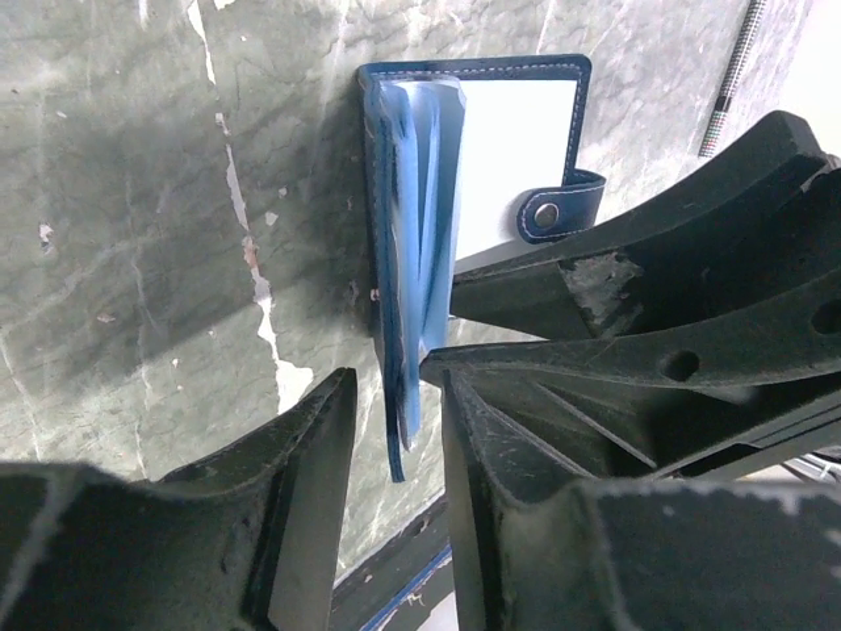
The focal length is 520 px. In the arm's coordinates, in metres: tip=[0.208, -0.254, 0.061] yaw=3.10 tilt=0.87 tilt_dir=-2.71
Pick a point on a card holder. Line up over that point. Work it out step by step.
Card holder: pixel (475, 178)
Spot straight below the gripper: (307, 316)
Gap right in the image: about 0.054 m
Gap up in the image: about 0.044 m
Image right, in the arm's axes = (cos(yaw), sin(yaw)) = (cos(3.10), sin(3.10)) = (-0.999, 0.042)
Image up, in the arm's axes = (-sin(yaw), cos(yaw)) = (-0.042, -0.999)
Move = gap right * image right + gap up * image up = 0.054 * (-0.999, 0.042) + 0.044 * (-0.042, -0.999) = (-0.056, -0.042) m
New position = tip + move = (0.208, -0.254) + (-0.056, -0.042) = (0.152, -0.296) m
Distance to move = sqrt((-0.056)^2 + (-0.042)^2) = 0.070 m
Already lined up (within 0.02 m)? 0.070 >= 0.02, so no
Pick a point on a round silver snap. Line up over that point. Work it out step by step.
Round silver snap: pixel (547, 216)
Spot straight below the gripper: (307, 316)
Gap right in the image: about 0.076 m
Gap up in the image: about 0.029 m
Image right, in the arm's axes = (cos(yaw), sin(yaw)) = (cos(3.10), sin(3.10)) = (-0.999, 0.042)
Image up, in the arm's axes = (-sin(yaw), cos(yaw)) = (-0.042, -0.999)
Move = gap right * image right + gap up * image up = 0.076 * (-0.999, 0.042) + 0.029 * (-0.042, -0.999) = (-0.077, -0.026) m
New position = tip + move = (0.208, -0.254) + (-0.077, -0.026) = (0.131, -0.280) m
Distance to move = sqrt((-0.077)^2 + (-0.026)^2) = 0.081 m
Already lined up (within 0.02 m)? 0.081 >= 0.02, so no
